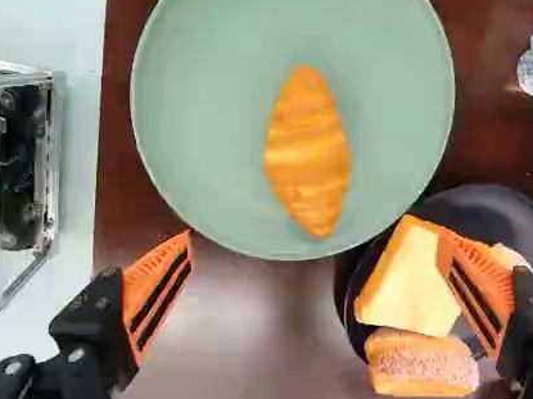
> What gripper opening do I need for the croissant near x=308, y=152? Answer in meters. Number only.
0.063
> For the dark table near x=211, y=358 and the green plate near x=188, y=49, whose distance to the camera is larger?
dark table
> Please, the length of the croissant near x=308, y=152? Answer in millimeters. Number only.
131
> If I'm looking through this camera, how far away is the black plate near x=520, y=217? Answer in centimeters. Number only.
33.7
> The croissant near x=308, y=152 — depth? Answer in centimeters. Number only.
22.2
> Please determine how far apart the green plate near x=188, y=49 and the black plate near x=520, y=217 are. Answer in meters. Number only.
0.365
